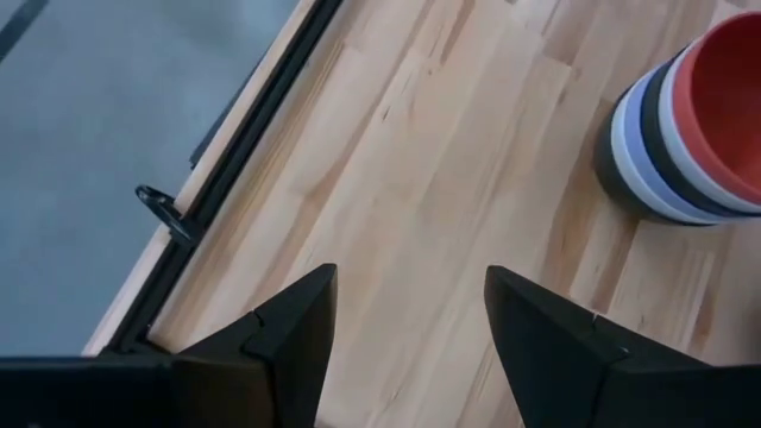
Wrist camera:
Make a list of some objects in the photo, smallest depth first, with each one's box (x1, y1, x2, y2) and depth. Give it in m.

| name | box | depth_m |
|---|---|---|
| white bowl | [658, 42, 761, 213] | 0.286 |
| black bowl | [641, 57, 759, 219] | 0.304 |
| red bowl | [673, 13, 761, 203] | 0.326 |
| white bowl | [611, 90, 716, 225] | 0.340 |
| black metal rail | [102, 0, 342, 353] | 0.360 |
| black bowl | [593, 89, 706, 226] | 0.373 |

